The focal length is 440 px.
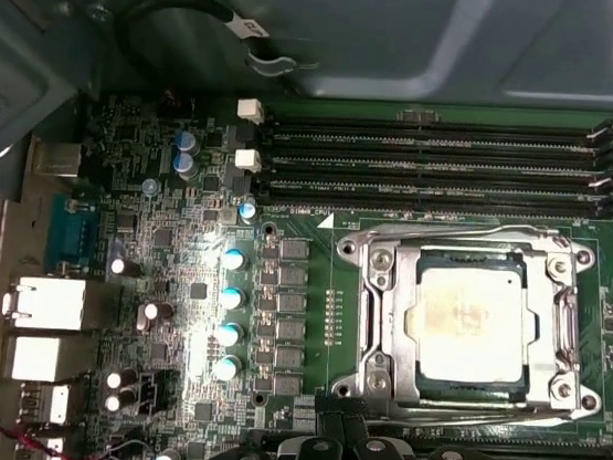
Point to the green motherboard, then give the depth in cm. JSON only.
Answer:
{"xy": [182, 261], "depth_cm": 17.6}

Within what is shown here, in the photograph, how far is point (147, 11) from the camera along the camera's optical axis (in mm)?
130

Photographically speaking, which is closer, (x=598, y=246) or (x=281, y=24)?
(x=281, y=24)

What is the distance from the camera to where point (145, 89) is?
7.29 inches

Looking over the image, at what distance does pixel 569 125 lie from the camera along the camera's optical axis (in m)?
0.18

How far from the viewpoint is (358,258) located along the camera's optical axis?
0.17 m

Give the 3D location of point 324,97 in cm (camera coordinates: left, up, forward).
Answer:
(-0.8, 5.6, 18.8)

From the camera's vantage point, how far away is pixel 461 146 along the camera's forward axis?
179mm

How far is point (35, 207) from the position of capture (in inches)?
6.24

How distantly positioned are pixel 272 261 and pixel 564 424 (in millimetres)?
129

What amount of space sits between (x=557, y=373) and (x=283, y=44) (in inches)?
6.22

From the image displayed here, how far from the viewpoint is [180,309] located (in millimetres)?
173

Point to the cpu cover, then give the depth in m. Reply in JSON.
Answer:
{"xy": [395, 305], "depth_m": 0.165}

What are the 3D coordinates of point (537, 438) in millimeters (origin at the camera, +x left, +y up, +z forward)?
(-87, -79, 159)

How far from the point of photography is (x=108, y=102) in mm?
189

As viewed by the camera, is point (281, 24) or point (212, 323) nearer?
point (281, 24)

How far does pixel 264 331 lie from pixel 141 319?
0.05 m

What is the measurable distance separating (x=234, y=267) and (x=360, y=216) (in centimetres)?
5.4
